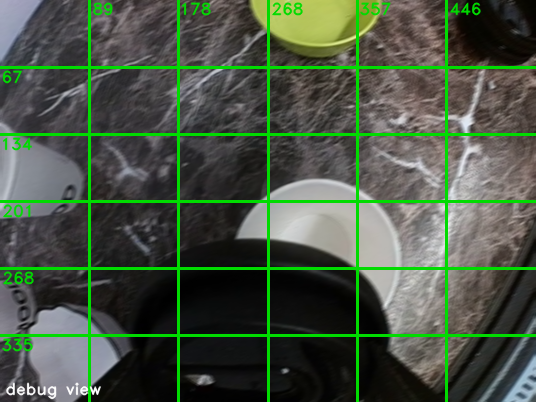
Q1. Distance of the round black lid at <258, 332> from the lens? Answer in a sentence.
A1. It's 74 millimetres away.

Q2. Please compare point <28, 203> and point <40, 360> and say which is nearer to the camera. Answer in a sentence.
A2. Point <28, 203> is in front.

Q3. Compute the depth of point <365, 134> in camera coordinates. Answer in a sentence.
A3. It's roughly 273 millimetres from the lens.

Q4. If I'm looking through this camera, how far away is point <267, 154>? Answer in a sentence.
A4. The depth is 283 millimetres.

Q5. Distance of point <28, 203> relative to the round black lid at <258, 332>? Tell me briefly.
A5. 258 millimetres

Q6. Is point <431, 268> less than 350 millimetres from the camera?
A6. Yes

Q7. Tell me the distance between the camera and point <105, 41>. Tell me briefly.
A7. Around 320 millimetres.

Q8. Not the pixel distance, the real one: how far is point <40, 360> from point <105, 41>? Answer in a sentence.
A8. That's roughly 377 millimetres.

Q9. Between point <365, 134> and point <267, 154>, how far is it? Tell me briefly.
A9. ~89 millimetres

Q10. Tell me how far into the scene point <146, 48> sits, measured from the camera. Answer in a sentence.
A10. Point <146, 48> sits about 311 millimetres away.

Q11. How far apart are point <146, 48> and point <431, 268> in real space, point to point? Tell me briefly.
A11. Estimated: 361 millimetres.

